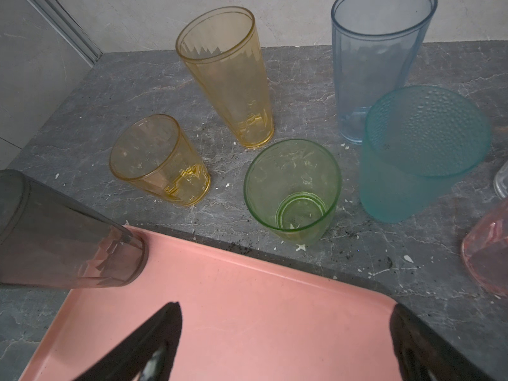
gripper has to go left to reach the short green tumbler at (308, 196)? Write 1 for yes and 0 for no.
0
gripper has to go left to reach the teal tumbler at (439, 132)? Write 1 for yes and 0 for no.
0
Is the gap between the fingertips and the pink tray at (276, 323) smaller than 9 cm? Write 1 for yes and 0 for no.
0
Based on the wrist camera, what up or down move of the end effector aligns it with the teal tumbler at (439, 132)? No need to be exact.
About 5 cm up.
Does the TCP fall short of the short green tumbler at (308, 196) after 22 cm along its heading? Write 1 for yes and 0 for no.
0
